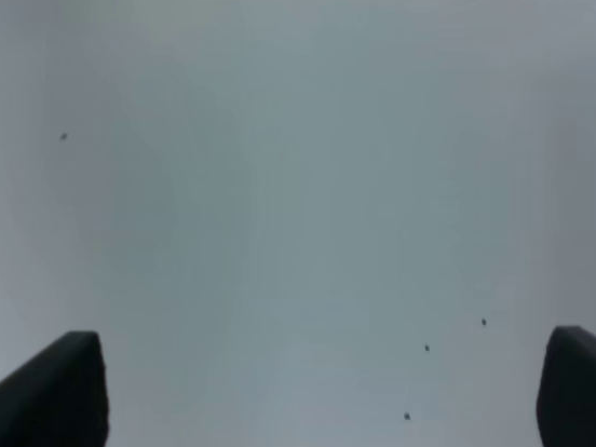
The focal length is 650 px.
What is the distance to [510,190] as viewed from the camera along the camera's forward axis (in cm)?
30.7

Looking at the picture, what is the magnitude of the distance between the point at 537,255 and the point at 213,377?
0.164m

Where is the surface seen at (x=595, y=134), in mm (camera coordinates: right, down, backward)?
(137, -41, -303)

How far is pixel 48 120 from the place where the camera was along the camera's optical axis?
1.085 ft

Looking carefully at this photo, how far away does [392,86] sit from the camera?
0.313 meters

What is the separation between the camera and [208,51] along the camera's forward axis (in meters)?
0.323

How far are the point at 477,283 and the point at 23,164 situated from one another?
230 millimetres

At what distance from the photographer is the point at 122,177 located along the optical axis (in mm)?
326

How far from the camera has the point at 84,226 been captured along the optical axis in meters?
0.328

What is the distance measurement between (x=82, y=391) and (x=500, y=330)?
0.237m

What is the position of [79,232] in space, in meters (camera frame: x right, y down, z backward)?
(-0.108, 0.005, -0.328)

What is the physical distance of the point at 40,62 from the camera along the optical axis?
0.332 meters

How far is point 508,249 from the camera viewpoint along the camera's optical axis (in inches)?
12.06

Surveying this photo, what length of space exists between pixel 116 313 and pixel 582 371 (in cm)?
25.9

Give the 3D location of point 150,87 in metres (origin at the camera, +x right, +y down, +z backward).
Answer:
(-0.073, -0.067, -0.325)

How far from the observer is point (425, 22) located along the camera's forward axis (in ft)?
1.023

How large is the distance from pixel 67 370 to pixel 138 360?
8.94 inches

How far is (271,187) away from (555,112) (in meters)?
0.138
